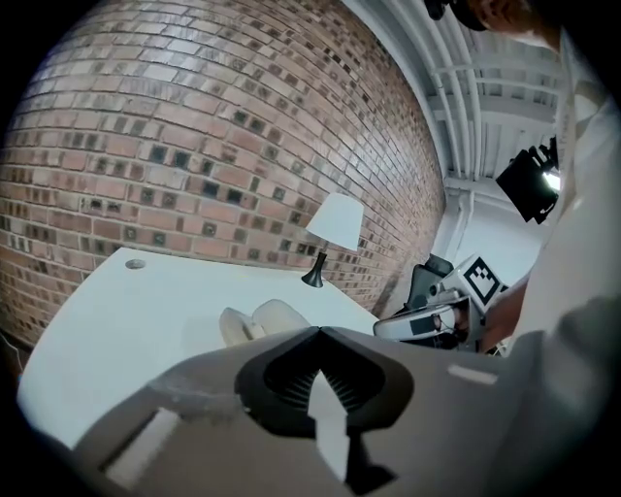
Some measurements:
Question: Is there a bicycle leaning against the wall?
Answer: No, there is no bicycle in view.

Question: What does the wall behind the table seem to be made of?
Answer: The wall seems to be made of bricks.

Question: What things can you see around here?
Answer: There is a lamp, a white table, a patterned wall, a pale object on the table, some ceiling pipes and part of a person.

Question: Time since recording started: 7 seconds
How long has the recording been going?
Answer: The recording has been going for 7 seconds.

Question: What depth would a depth sensor at the camera report for the point near (256, 323)? I need it in centimeters.
Answer: The depth is 25.7 cm.

